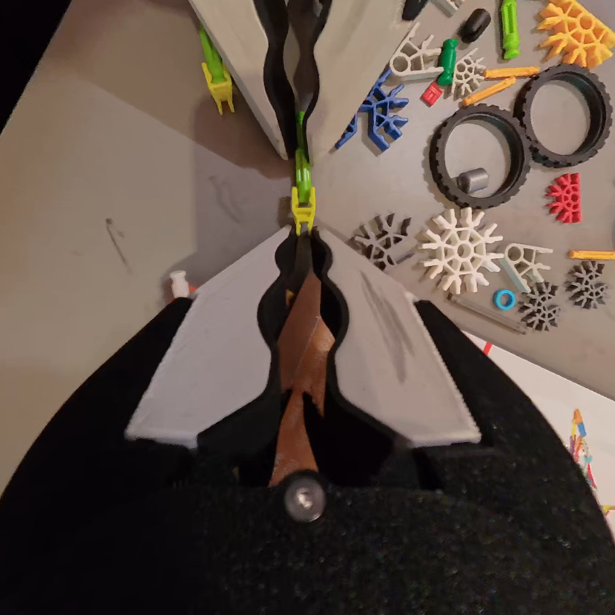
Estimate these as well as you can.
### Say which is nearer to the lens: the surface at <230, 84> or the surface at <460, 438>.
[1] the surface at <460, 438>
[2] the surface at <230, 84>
1

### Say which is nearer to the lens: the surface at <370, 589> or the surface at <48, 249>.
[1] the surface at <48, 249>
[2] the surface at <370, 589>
2

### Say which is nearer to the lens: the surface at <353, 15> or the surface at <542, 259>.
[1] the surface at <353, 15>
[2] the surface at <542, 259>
1

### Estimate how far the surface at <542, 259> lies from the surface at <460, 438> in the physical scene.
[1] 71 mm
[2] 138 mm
2

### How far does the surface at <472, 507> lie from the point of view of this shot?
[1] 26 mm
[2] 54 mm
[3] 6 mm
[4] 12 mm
2

